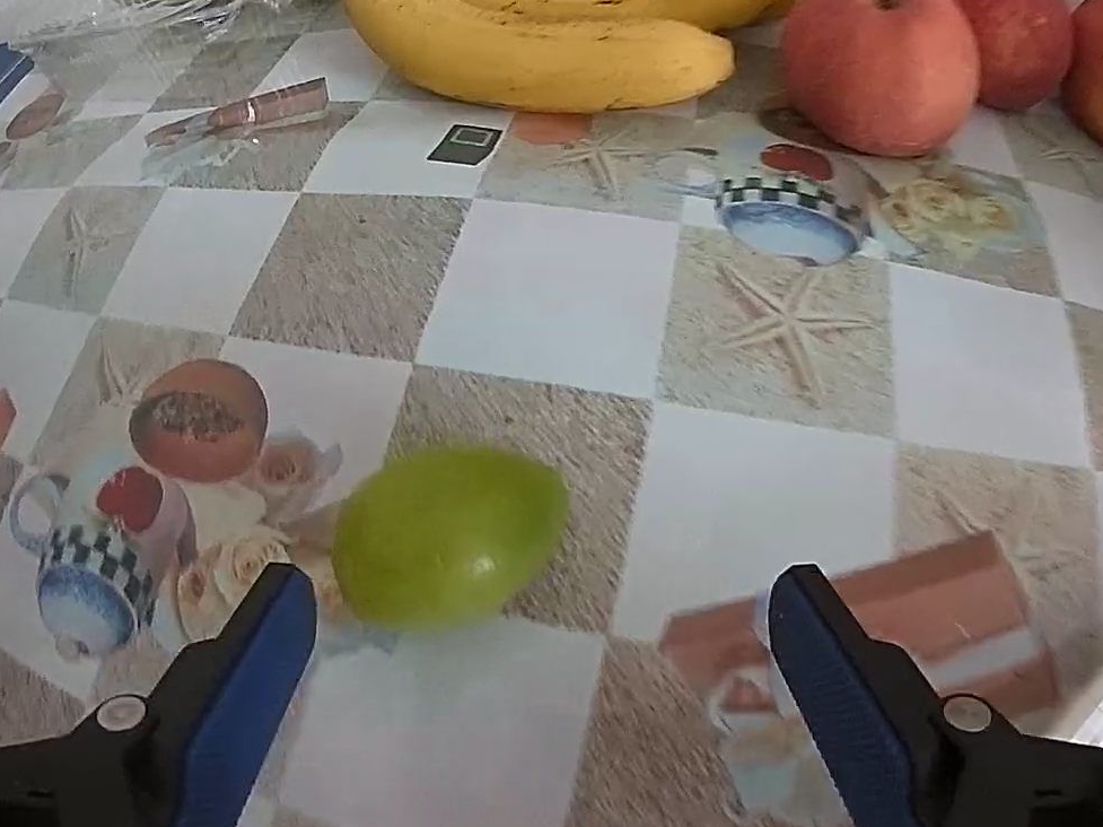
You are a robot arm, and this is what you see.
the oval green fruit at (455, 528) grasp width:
4.8 centimeters
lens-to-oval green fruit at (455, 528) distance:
13.5 centimeters
